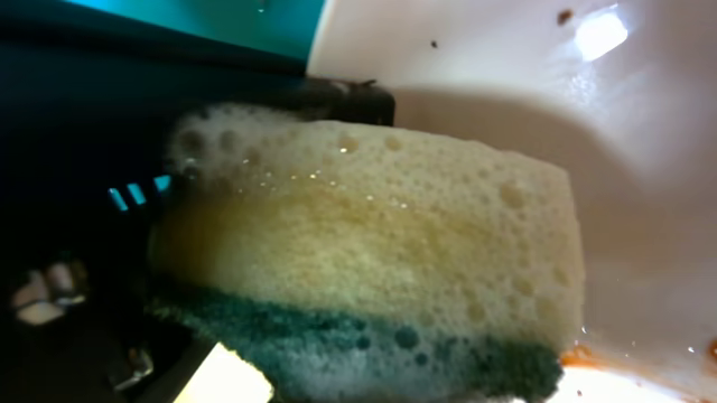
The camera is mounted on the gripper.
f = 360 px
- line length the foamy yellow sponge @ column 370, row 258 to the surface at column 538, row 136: 1.7 in
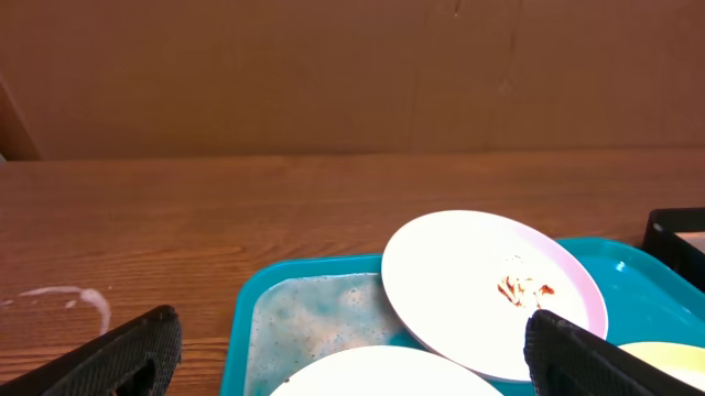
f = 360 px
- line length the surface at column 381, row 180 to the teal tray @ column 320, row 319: 11.1 in
